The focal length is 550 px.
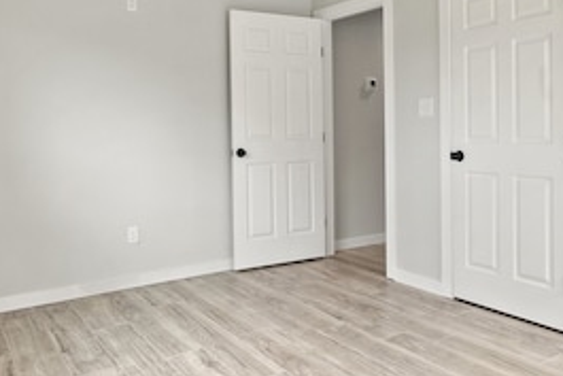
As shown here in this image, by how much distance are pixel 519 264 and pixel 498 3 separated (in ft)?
4.99

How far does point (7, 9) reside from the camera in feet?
11.6

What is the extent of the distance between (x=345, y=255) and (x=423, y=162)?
1.39 metres

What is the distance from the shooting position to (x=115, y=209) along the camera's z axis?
3.99 meters

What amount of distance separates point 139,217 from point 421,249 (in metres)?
2.00

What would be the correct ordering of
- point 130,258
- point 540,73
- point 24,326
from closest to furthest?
point 540,73 < point 24,326 < point 130,258

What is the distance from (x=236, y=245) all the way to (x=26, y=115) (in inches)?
67.2

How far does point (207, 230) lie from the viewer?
4.35m

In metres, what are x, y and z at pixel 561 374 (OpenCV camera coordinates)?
(1.27, 0.83, 2.47)

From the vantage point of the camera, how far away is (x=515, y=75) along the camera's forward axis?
9.75 feet

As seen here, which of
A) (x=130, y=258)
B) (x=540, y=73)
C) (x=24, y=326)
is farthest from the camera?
(x=130, y=258)

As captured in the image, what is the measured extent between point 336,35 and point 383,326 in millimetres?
2847

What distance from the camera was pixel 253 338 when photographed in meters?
3.06

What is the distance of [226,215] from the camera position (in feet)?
14.5

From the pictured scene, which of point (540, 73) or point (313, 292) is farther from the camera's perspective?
point (313, 292)

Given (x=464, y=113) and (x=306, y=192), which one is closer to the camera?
(x=464, y=113)

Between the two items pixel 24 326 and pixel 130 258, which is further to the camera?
pixel 130 258

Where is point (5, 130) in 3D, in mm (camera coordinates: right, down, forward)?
(-1685, -380, 3591)

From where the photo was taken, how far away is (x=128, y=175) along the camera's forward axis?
402cm

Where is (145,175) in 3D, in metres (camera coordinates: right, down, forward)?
(-0.95, -0.12, 4.08)

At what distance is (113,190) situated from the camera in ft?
13.0

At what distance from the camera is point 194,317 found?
3.44 meters

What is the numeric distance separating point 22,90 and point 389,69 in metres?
2.43
